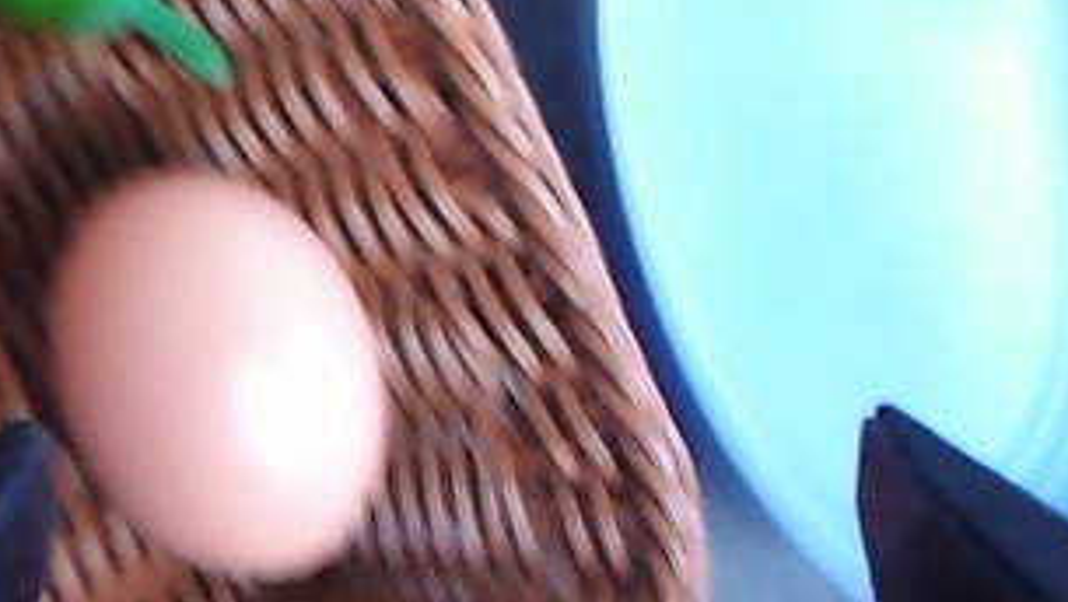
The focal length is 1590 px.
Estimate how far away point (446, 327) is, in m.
0.243
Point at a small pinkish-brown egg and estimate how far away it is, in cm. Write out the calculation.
Pixel: (218, 390)
Edges: (218, 176), (218, 568)
Span in the image = 568 − 176 = 392 px
True span ≈ 5.4 cm
Distance from the camera = focal length × true span / span in the image = 1590 × 5.4 / 392 = 21.9 cm
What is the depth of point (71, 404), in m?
0.219
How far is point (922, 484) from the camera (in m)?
0.111
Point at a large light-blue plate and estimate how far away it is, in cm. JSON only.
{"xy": [898, 134], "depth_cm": 39.8}
